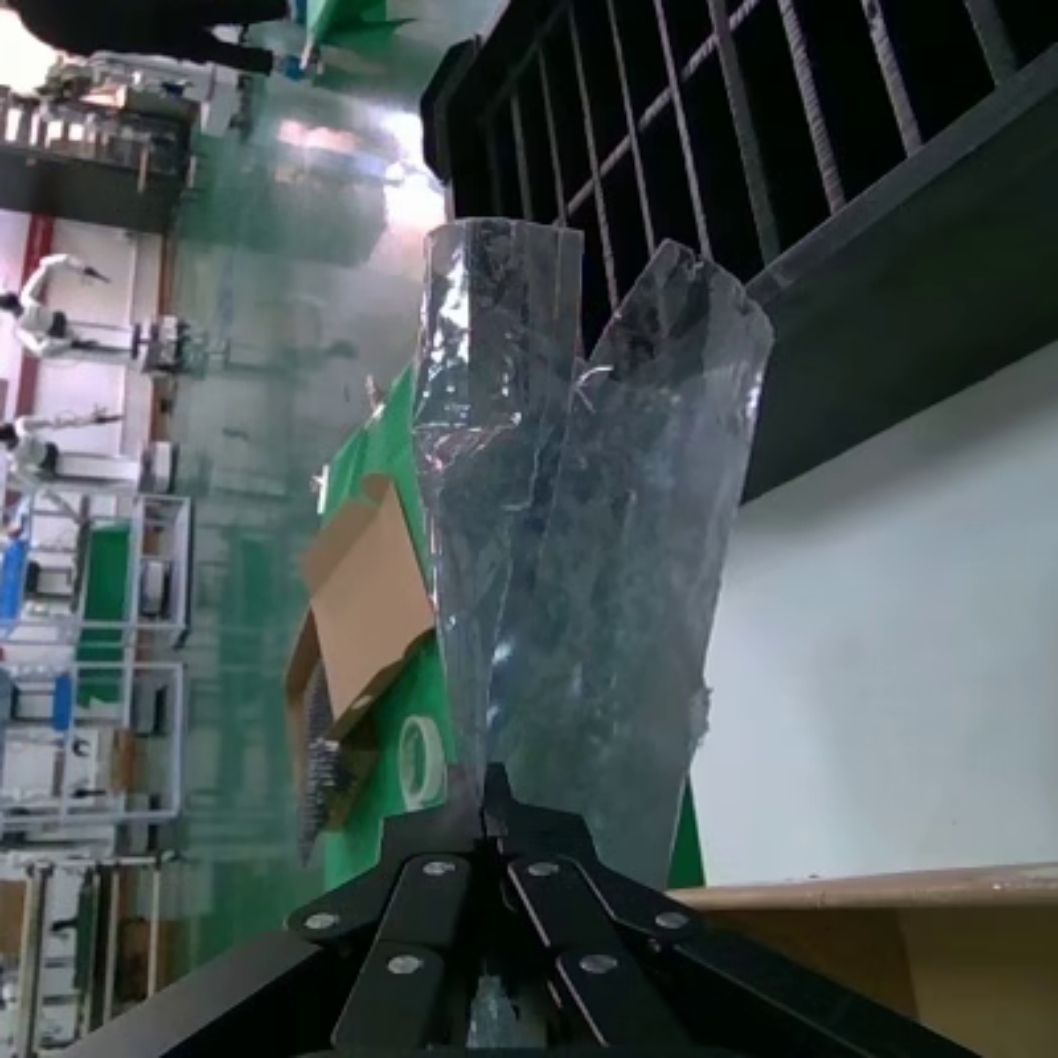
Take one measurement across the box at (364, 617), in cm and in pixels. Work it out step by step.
Actual span ≈ 31.7 cm
Endpoints: (346, 745), (384, 478)
Span in pixels = √((384 - 346)² + (745 - 478)²) = 270 px
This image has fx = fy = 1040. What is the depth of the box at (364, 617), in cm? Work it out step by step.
Depth = focal length × actual span / span in pixels = 1040 × 31.7 / 270 = 122.1 cm
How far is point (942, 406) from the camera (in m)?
0.497
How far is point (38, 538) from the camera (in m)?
6.799
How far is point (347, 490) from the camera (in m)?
1.415
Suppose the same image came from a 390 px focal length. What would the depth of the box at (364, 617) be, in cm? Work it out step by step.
Depth = focal length × actual span / span in pixels = 390 × 31.7 / 270 = 45.8 cm
